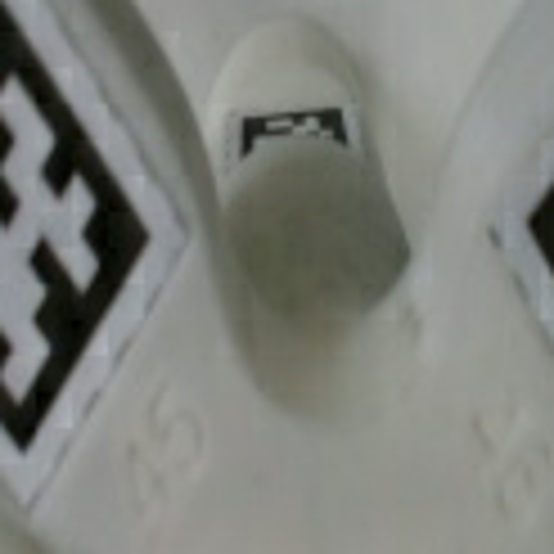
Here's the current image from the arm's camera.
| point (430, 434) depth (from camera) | 7.4 centimetres. |
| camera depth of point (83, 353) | 7.1 centimetres. |
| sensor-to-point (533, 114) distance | 6.7 centimetres. |
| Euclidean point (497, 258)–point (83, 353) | 4.1 centimetres. |
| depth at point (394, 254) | 10.4 centimetres. |
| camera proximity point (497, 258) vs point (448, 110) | Point (497, 258). |
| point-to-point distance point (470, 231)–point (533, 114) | 0.8 centimetres. |
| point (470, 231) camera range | 6.9 centimetres. |
